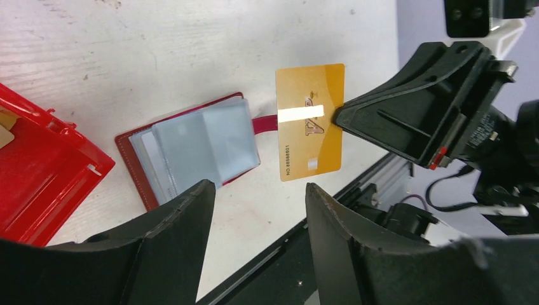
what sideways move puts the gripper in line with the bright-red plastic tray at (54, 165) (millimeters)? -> Left: 177 mm
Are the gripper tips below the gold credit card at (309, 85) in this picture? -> Yes
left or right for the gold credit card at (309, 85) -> Right
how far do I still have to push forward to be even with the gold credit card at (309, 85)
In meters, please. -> About 0.083 m
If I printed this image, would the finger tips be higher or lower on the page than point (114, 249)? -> Higher
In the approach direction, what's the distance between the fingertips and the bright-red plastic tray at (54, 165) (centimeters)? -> About 5.7 cm
